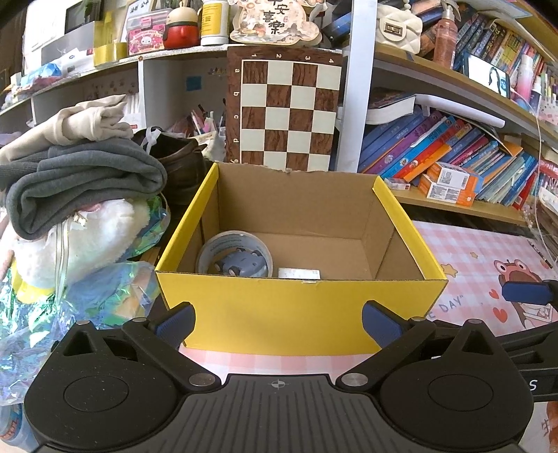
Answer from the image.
Tell me whether the surface at x=145, y=169 is closer to the camera than the surface at x=430, y=198.
(a) Yes
(b) No
a
For this image, determine the depth of the surface at x=147, y=403.
(a) 7 cm
(b) 5 cm
b
How far back from the lens is the surface at x=295, y=338?
(a) 23 cm
(b) 50 cm
a
Where along the depth axis is the surface at x=382, y=275, counting from the camera?
(a) 87 cm
(b) 53 cm
(c) 142 cm
(d) 32 cm
d
Determine whether the surface at x=99, y=212 or the surface at x=336, y=297 is closer to the camera.
(a) the surface at x=99, y=212
(b) the surface at x=336, y=297
b
If I drew a straight line from the surface at x=147, y=403 to the surface at x=382, y=275, how long would it be?
(a) 32 cm
(b) 13 cm
(c) 21 cm
(d) 8 cm
a
